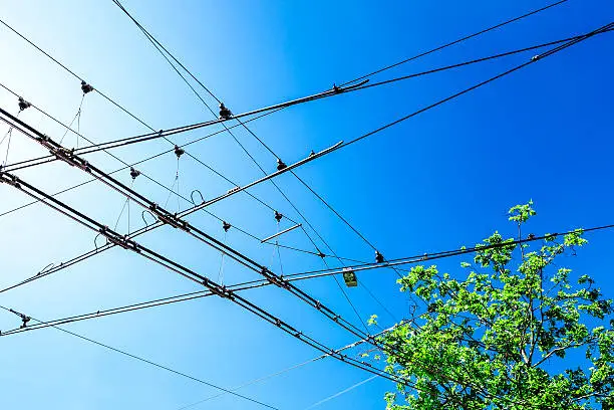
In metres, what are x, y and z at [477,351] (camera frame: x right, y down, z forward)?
(7.24, 6.21, 17.98)

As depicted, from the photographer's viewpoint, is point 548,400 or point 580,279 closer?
point 548,400

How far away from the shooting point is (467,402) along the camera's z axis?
638 inches

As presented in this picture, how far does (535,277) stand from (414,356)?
6.22 metres

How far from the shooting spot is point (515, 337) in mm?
17359

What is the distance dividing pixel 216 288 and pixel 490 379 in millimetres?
14047

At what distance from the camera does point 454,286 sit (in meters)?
19.2

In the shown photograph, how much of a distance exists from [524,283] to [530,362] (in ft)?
10.1

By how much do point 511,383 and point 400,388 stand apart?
4.23 metres

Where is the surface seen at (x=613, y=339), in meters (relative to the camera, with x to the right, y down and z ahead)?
(11.96, 5.22, 16.48)

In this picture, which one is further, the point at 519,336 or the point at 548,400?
the point at 519,336

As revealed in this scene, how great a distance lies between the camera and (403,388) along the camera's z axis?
17.5 metres

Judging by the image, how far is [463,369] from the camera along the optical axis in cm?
1656

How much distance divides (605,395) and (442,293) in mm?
6630

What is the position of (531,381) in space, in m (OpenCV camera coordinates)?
(8.21, 6.45, 15.48)

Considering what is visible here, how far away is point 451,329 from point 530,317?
10.2ft

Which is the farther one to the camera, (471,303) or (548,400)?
(471,303)

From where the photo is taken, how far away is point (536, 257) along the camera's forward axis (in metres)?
18.0

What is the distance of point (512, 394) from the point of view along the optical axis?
52.3 ft

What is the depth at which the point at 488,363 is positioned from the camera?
1683 centimetres

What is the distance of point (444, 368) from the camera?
1633 cm
